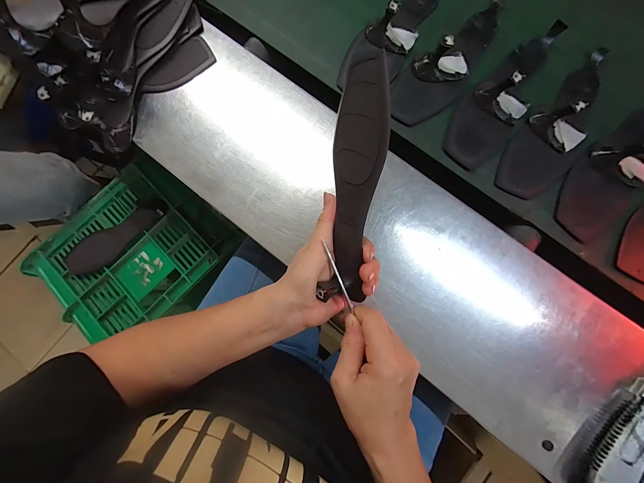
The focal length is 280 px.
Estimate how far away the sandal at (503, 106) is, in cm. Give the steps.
Edge pixels: (560, 19), (453, 161)
Actual size ≈ 23.3 cm
Size in the image = √((560 − 453)² + (161 − 19)²) = 178 px
Depth = focal length × actual size ÷ size in the image = 280 × 23.3 ÷ 178 = 36.7 cm
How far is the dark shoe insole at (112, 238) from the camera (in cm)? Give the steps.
Edge pixels: (67, 270), (168, 208)
Actual size ≈ 24.8 cm
Size in the image = √((168 − 67)² + (270 − 208)²) = 119 px
Depth = focal length × actual size ÷ size in the image = 280 × 24.8 ÷ 119 = 58.4 cm
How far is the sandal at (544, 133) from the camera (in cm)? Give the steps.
Edge pixels: (608, 49), (496, 188)
Actual size ≈ 22.3 cm
Size in the image = √((608 − 496)² + (188 − 49)²) = 179 px
Depth = focal length × actual size ÷ size in the image = 280 × 22.3 ÷ 179 = 34.9 cm
